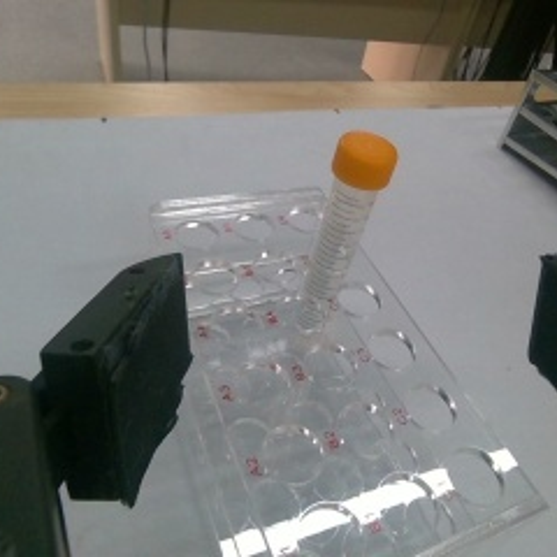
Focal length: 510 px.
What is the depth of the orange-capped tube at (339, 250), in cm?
17.5
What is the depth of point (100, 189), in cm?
31.6
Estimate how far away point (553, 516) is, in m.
0.22
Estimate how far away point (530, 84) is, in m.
0.43
